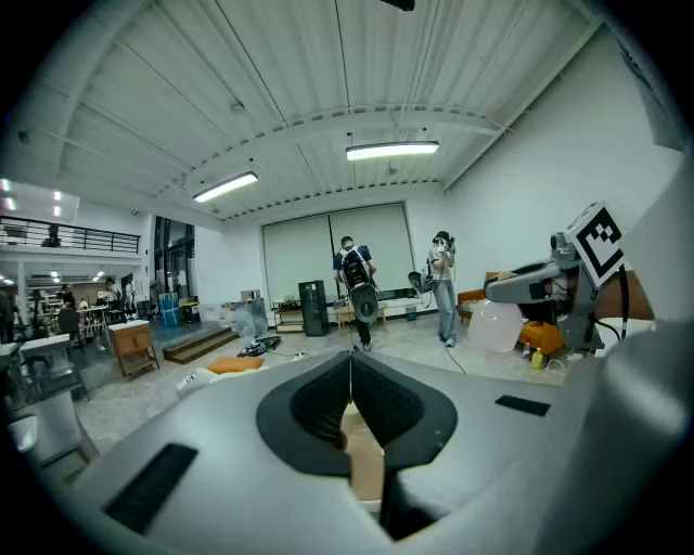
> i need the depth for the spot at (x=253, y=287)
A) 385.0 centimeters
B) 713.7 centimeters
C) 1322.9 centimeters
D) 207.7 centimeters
A
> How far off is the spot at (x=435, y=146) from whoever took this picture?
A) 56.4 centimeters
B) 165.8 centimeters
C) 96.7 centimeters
B
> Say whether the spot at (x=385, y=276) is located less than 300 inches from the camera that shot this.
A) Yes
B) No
A
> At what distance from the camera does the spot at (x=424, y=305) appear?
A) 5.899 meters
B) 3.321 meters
B
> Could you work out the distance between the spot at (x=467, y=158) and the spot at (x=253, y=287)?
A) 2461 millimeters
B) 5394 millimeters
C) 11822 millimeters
B
